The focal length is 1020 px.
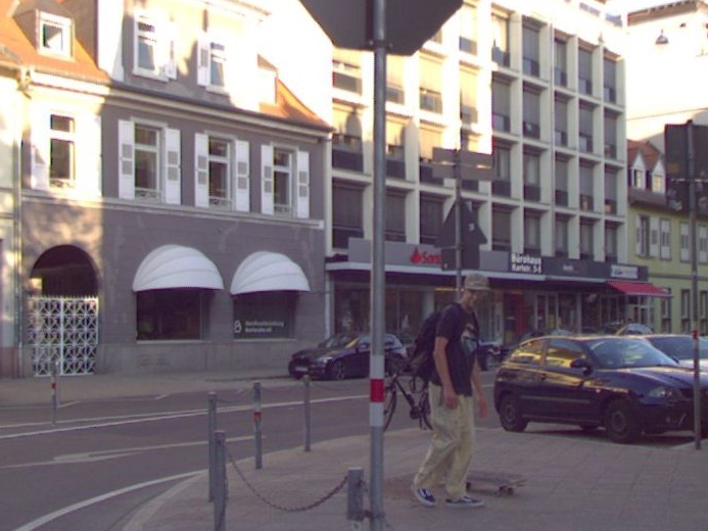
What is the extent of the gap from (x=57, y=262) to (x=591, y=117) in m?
31.7

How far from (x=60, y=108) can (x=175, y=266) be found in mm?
5452

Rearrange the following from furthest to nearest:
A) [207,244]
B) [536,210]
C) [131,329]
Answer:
[536,210]
[207,244]
[131,329]

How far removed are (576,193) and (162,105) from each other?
86.3 feet

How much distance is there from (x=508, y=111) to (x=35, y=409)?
1200 inches

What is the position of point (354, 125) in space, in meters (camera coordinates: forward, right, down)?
(38.87, -0.04, -5.15)

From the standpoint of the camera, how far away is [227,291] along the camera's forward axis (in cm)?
3291

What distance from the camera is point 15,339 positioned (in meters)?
27.0

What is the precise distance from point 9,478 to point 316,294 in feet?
83.2

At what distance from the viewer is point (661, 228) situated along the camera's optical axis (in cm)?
5793

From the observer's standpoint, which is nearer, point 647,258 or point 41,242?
point 41,242

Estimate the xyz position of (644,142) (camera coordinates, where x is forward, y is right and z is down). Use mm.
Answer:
(69681, 19345, -7986)

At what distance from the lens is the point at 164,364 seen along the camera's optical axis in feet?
101

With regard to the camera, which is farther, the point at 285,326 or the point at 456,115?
the point at 456,115

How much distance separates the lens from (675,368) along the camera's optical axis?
1381cm

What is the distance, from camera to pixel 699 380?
12.9m

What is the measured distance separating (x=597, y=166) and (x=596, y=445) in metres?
42.4

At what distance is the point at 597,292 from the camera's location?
171ft

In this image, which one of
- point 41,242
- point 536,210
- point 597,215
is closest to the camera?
point 41,242

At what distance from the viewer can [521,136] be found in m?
47.3

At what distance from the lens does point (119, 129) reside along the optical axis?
30.0 meters

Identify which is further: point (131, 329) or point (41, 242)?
point (131, 329)

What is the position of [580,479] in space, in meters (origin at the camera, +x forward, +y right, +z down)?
(8.92, 1.97, 1.82)
